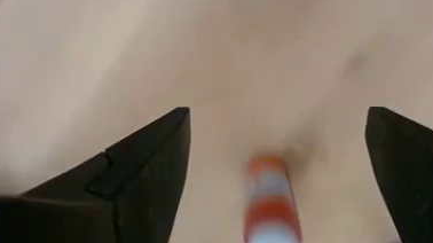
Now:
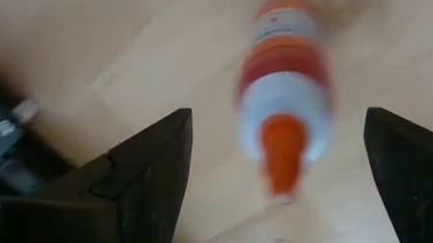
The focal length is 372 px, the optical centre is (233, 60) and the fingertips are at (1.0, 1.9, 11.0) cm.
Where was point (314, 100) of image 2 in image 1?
[291, 240]
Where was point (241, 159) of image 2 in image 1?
out of view
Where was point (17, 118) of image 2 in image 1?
out of view
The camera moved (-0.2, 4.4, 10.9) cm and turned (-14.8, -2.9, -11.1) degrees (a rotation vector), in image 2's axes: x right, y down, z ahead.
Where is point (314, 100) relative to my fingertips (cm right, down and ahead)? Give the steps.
Same point in image 1: (291, 240)
Lens distortion: too large to triangulate
Depth by eye ≈ 11.3 cm
Right of the camera = (x - centre x) · depth / focal length = (314 - 233) · 11.3 / 372 = 2.5 cm
Down from the camera = (y - centre y) · depth / focal length = (100 - 60) · 11.3 / 372 = 1.2 cm
From the fingertips = (right, down, depth) - fingertips = (2.5, 1.2, 11.3) - (1.0, 1.9, 11.0) = (1.5, -0.7, 0.3) cm
Between the fingers? maybe
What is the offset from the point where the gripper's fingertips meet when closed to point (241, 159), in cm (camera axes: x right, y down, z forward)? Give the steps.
Same point in image 1: out of view, so can't triangulate
Depth by eye ≈ 23.7 cm
Right of the camera = (x - centre x) · depth / focal length = (241 - 233) · 23.7 / 372 = 0.5 cm
Down from the camera = (y - centre y) · depth / focal length = (159 - 60) · 23.7 / 372 = 6.3 cm
From the fingertips = (right, down, depth) - fingertips = (0.5, 6.3, 23.7) - (1.0, 1.9, 11.0) = (-0.5, 4.4, 12.7) cm
Between the fingers? no
